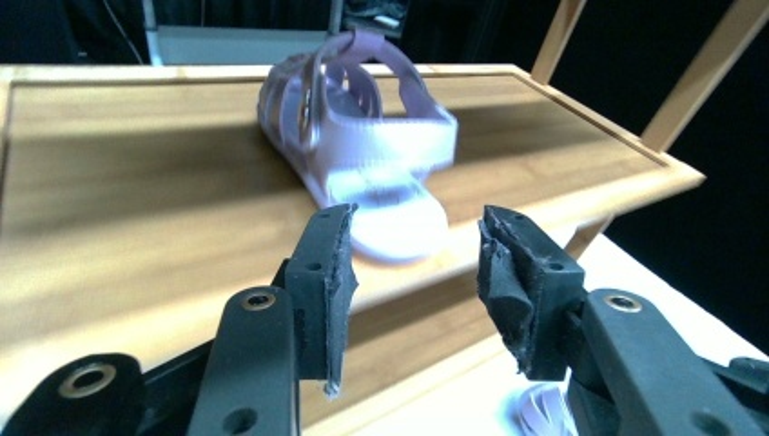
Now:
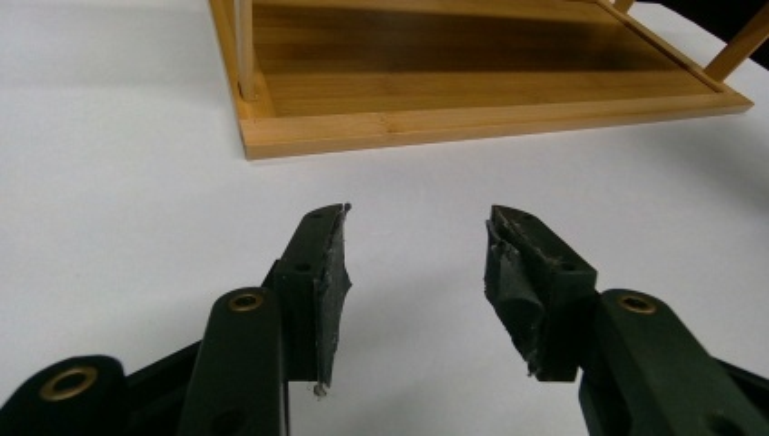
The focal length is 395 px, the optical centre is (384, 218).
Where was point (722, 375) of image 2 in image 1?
on the gripper
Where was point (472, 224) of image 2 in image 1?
out of view
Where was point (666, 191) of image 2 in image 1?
out of view
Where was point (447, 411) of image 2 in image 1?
out of view
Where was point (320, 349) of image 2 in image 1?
on the gripper
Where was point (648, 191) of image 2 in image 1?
out of view
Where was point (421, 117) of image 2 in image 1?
out of view
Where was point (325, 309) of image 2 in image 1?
on the gripper
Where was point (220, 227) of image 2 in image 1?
out of view
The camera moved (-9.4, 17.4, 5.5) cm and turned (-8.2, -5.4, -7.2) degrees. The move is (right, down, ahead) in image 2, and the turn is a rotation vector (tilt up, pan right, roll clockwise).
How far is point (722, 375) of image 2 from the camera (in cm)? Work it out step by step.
Match in image 1: it moves with the camera, so can't triangulate
Estimated depth ≈ 5.4 cm
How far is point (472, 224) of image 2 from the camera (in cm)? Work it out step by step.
Match in image 1: out of view, so can't triangulate
Estimated depth ≈ 20.6 cm
